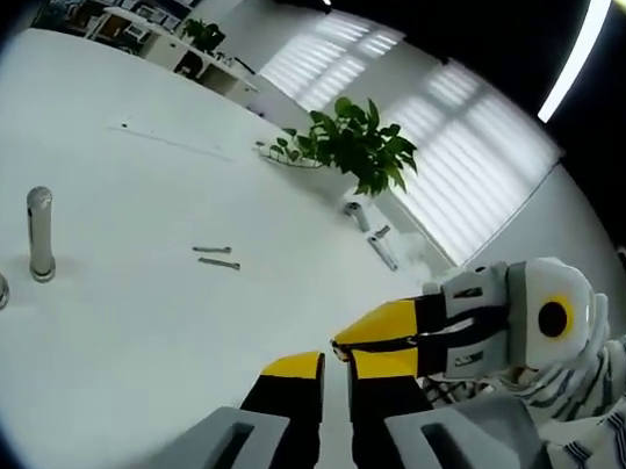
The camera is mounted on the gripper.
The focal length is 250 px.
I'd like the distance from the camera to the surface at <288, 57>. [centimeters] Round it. 318 cm
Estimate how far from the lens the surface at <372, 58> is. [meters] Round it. 2.55 m
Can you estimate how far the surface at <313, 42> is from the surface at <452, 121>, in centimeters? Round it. 251 cm
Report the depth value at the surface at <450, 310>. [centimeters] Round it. 13 cm
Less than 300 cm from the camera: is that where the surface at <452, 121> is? yes
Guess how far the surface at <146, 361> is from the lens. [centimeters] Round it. 12 cm
